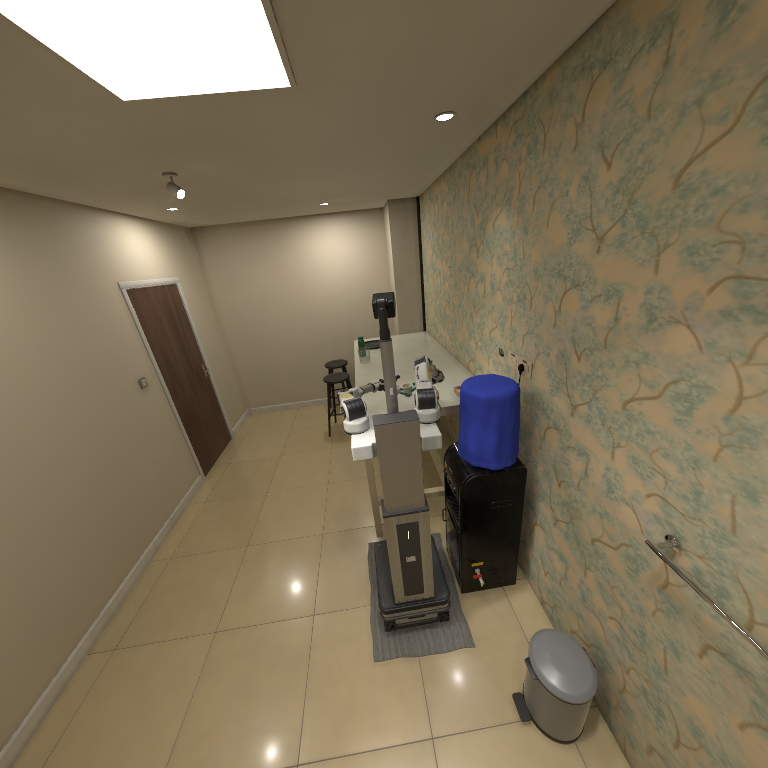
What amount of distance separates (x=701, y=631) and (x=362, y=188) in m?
3.26

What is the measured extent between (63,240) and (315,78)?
7.074ft

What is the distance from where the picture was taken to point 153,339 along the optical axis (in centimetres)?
274.0

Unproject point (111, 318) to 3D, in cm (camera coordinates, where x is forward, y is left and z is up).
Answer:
(230.6, 211.7, 50.9)

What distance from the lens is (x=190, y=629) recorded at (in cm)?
185.7

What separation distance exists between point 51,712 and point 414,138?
3.65 m

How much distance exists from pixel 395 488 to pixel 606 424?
0.87 m

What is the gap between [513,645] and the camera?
63.44 inches

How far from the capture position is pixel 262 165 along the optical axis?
181.7 cm

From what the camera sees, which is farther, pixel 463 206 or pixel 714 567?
pixel 463 206

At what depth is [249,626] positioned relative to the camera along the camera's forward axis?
1.84 metres

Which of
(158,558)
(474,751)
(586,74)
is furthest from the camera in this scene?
(158,558)

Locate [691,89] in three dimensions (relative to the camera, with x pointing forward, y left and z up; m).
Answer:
(0.696, -0.721, 0.690)

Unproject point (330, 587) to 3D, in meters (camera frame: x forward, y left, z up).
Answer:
(2.006, 0.362, -1.375)

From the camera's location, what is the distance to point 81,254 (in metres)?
2.12

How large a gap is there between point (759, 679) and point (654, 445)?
1.862ft

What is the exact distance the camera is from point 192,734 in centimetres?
142.5

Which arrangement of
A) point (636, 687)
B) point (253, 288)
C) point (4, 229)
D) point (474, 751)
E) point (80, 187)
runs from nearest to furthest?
point (636, 687) < point (474, 751) < point (4, 229) < point (80, 187) < point (253, 288)

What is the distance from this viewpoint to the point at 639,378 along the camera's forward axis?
0.93 m

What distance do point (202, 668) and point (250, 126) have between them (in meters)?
2.80

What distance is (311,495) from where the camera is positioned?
2.83 meters

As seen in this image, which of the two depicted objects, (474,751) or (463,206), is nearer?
(474,751)
